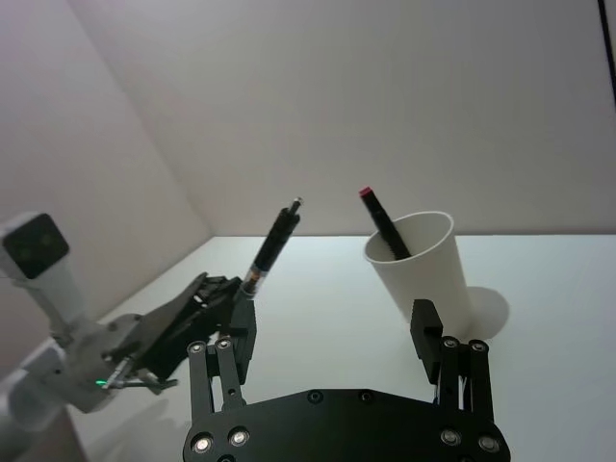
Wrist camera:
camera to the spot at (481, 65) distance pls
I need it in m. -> 0.392 meters from the camera.
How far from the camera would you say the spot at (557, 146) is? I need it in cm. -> About 39.1 centimeters.
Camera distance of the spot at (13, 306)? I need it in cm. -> Estimated at 79.8 centimeters.
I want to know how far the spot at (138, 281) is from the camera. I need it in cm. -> I'd estimate 97.1 centimeters.
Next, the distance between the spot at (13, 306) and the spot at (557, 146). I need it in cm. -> Straight line: 101.0 centimeters.
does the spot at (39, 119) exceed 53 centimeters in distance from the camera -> Yes.
